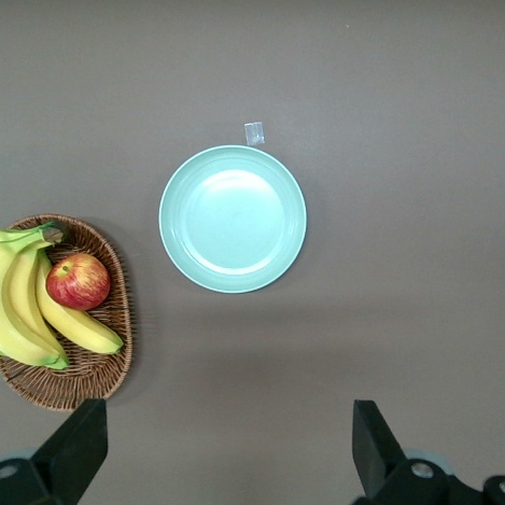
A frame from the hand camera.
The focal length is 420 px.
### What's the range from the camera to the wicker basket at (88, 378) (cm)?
The wicker basket at (88, 378) sits about 60.7 cm away.

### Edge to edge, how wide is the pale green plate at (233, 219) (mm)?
About 198 mm.

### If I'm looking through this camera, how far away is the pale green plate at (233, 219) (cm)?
Depth: 57.4 cm.

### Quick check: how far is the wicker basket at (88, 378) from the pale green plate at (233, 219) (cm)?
31.5 cm or so.

